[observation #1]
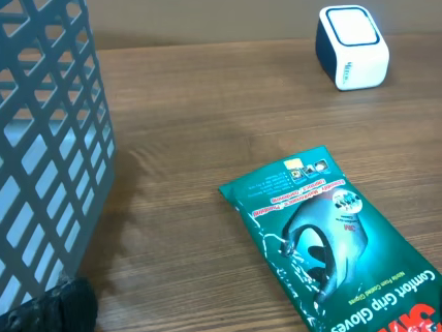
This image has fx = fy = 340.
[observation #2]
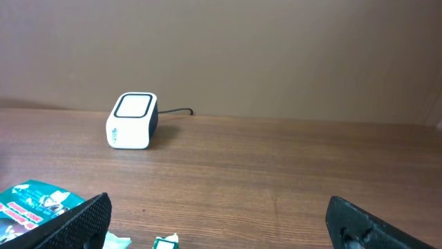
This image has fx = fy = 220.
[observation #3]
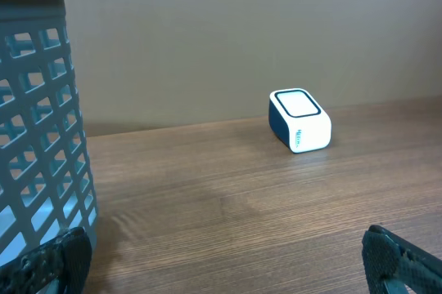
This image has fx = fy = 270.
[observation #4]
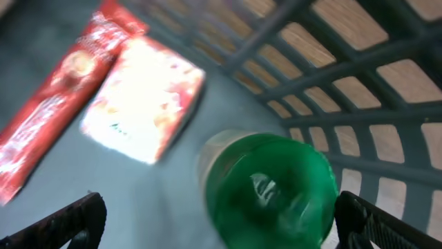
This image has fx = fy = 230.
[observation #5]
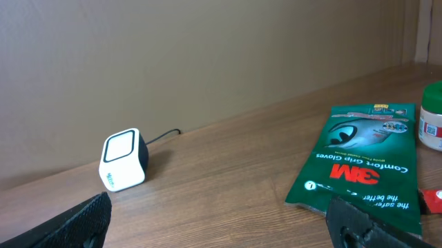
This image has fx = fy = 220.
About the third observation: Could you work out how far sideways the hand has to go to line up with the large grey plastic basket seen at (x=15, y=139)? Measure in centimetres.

13.4 cm to the left

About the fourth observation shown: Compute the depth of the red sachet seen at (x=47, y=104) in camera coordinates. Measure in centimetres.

15.1 cm

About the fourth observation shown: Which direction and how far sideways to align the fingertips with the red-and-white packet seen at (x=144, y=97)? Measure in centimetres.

5.4 cm to the left

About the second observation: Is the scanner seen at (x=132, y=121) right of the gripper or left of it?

left

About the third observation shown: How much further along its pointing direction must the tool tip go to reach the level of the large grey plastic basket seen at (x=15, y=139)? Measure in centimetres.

8.0 cm

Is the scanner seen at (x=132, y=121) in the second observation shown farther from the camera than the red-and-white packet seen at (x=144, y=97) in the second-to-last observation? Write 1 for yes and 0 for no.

1

